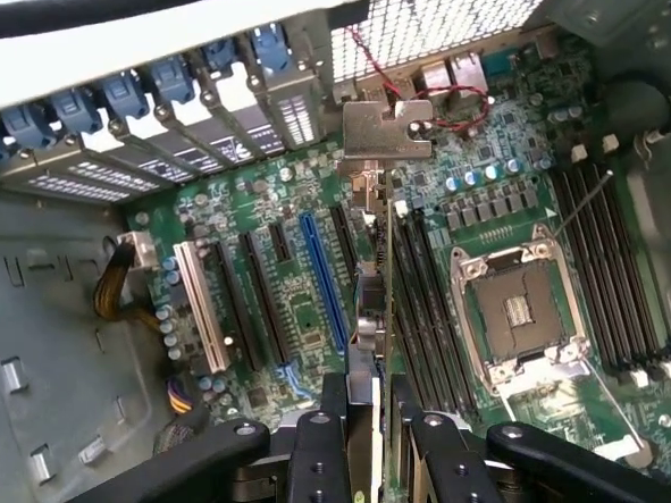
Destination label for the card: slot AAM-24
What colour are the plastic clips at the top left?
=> Blue
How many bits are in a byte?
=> Eight bits
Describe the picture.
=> A black gripper holds a thin card with a metal bracket above a circuit board inside an open computer case.
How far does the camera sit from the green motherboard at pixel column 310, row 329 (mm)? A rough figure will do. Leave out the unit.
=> 295
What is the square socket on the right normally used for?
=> It holds a processor and connects it to the board.
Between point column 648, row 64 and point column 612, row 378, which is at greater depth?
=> point column 612, row 378
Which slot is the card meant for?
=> The card is meant for slot AAM-24.
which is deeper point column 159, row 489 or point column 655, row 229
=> point column 655, row 229
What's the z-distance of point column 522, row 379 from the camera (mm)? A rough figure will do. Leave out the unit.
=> 283
